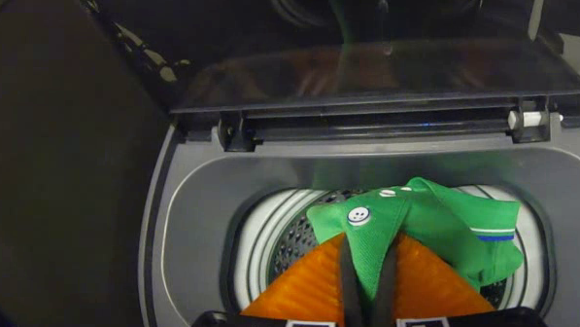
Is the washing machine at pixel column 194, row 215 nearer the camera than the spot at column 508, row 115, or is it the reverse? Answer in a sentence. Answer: Out of the washing machine at pixel column 194, row 215 and the spot at column 508, row 115, closest to the camera is the spot at column 508, row 115.
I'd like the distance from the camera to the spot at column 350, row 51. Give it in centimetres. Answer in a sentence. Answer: The range from the camera to the spot at column 350, row 51 is 18.2cm.
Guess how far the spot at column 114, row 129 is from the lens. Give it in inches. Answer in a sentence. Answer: The z-distance from the camera to the spot at column 114, row 129 is 9.9in.
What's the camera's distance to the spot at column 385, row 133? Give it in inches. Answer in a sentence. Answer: The camera sees the spot at column 385, row 133 at a depth of 9.4in.
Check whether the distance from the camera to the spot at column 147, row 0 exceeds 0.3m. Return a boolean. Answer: False
